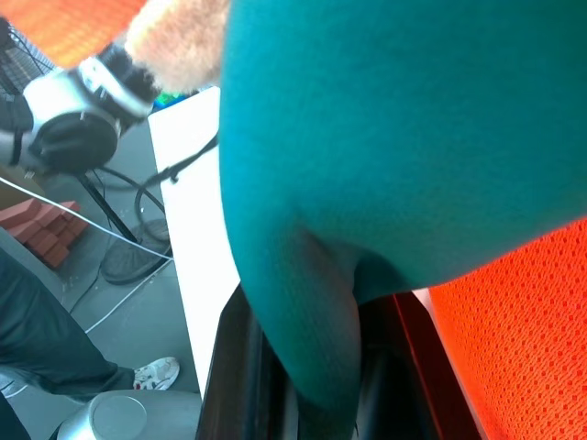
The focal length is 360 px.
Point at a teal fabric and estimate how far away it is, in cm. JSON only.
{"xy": [321, 366], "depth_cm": 5.8}
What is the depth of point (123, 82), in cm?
26.2
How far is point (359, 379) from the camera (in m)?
0.063
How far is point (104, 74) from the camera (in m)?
0.256
